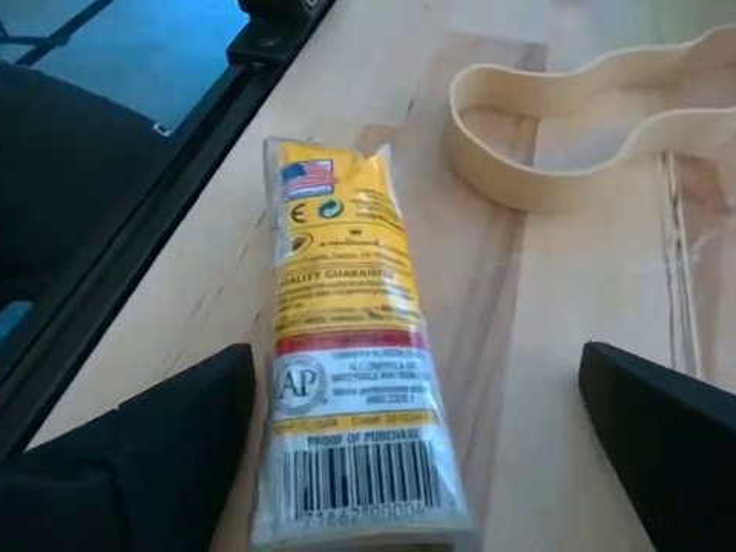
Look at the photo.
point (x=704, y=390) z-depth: 3 inches
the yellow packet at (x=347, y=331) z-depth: 4 inches
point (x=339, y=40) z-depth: 8 inches
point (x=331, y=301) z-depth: 4 inches
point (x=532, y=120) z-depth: 7 inches
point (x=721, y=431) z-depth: 3 inches
